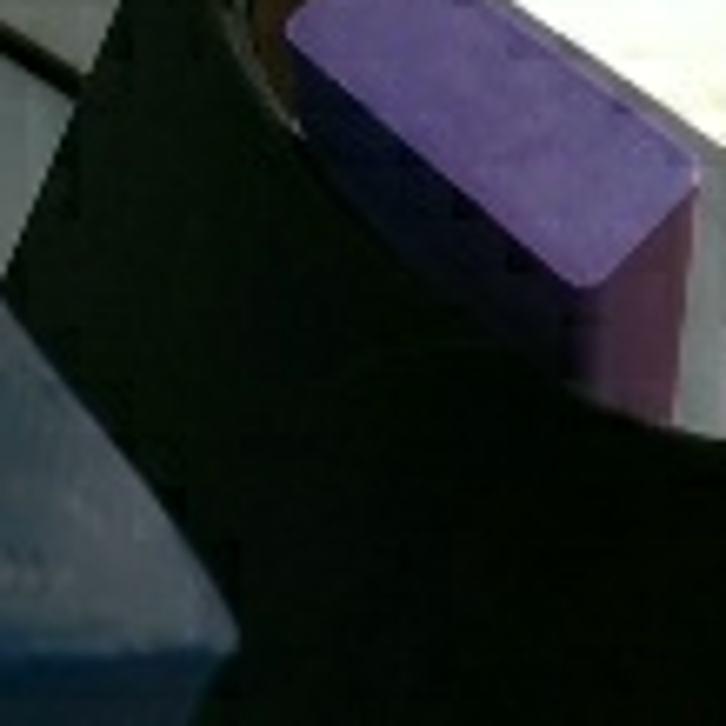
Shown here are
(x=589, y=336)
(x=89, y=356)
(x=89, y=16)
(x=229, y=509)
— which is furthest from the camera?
(x=89, y=16)

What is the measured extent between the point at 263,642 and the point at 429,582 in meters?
0.03

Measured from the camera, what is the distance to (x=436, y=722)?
0.11 m

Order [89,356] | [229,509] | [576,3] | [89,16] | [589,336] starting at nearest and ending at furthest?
[589,336] → [229,509] → [89,356] → [89,16] → [576,3]

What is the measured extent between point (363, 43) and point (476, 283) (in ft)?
0.09

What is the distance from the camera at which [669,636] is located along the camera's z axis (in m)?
0.10

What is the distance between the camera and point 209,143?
14.7 cm

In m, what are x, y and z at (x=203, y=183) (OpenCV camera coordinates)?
(-0.021, -0.018, 0.146)

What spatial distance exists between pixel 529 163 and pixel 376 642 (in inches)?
1.73

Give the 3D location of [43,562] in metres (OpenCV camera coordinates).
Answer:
(-0.011, 0.005, 0.037)

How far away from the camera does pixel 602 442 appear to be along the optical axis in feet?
0.34

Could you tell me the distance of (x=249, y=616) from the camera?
0.424 feet

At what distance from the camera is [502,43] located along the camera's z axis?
12.8 centimetres

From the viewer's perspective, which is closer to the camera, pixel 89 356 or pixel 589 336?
pixel 589 336

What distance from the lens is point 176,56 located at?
15.3 centimetres

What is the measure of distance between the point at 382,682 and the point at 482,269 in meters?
0.04

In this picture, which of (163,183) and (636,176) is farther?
(163,183)

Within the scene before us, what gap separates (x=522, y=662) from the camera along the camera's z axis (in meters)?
0.11

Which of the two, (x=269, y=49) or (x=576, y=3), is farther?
(x=576, y=3)

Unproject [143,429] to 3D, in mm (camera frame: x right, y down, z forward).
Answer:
(-30, 7, 146)

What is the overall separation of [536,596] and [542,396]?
0.02 metres

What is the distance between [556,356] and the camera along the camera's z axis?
0.11 m
